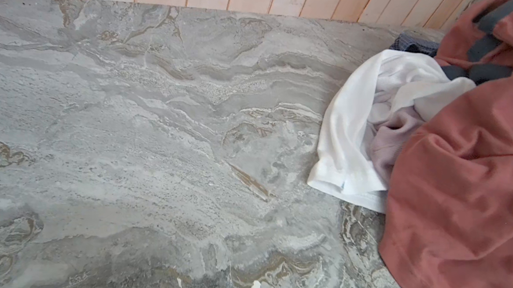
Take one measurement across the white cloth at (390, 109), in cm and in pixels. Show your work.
Real span ~ 19.3 cm
Endpoints: (330, 194), (429, 56)
Apparent span = sqrt((429 - 330)**2 + (194 - 56)**2) = 170 px
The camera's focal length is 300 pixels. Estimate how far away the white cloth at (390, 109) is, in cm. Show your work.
Distance = focal length * real span / apparent span = 300 * 19.3 / 170 = 34.1 cm
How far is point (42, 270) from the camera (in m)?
0.207
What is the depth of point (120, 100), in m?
0.305
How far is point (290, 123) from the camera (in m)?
0.350
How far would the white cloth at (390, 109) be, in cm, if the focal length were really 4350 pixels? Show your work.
Distance = focal length * real span / apparent span = 4350 * 19.3 / 170 = 493.9 cm
